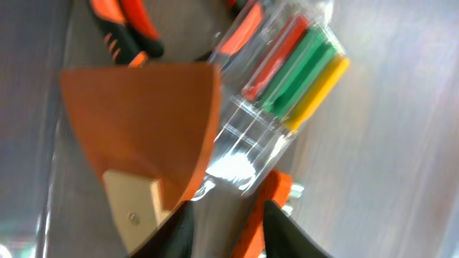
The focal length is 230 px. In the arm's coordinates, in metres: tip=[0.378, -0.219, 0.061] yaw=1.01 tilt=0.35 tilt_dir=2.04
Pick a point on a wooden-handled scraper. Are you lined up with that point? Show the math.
Wooden-handled scraper: pixel (143, 122)
Going straight down, the gripper lands at: (211, 166)
Gap right in the picture ≈ -0.036 m
Gap up in the picture ≈ 0.034 m
Picture right, in the arm's axes = (cos(yaw), sin(yaw)) = (cos(1.01), sin(1.01)) = (0.532, 0.847)
Picture up, in the arm's axes = (-sin(yaw), cos(yaw)) = (-0.847, 0.532)
Move = gap right * picture right + gap up * picture up = -0.036 * (0.532, 0.847) + 0.034 * (-0.847, 0.532) = (-0.048, -0.012) m
New position = tip + move = (0.378, -0.219) + (-0.048, -0.012) = (0.330, -0.231) m
Distance to move = sqrt((-0.048)^2 + (-0.012)^2) = 0.049 m
Lined up (within 0.02 m)? 0.049 >= 0.02, so no
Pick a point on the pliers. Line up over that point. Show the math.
Pliers: pixel (129, 29)
Going straight down, the gripper lands at: (211, 166)
Gap right in the picture ≈ -0.045 m
Gap up in the picture ≈ 0.081 m
Picture right, in the arm's axes = (cos(yaw), sin(yaw)) = (cos(1.01), sin(1.01)) = (0.532, 0.847)
Picture up, in the arm's axes = (-sin(yaw), cos(yaw)) = (-0.847, 0.532)
Move = gap right * picture right + gap up * picture up = -0.045 * (0.532, 0.847) + 0.081 * (-0.847, 0.532) = (-0.093, 0.005) m
New position = tip + move = (0.378, -0.219) + (-0.093, 0.005) = (0.285, -0.214) m
Distance to move = sqrt((-0.093)^2 + 0.005^2) = 0.093 m
Lined up before the move (within 0.02 m)? 0.093 >= 0.02, so no
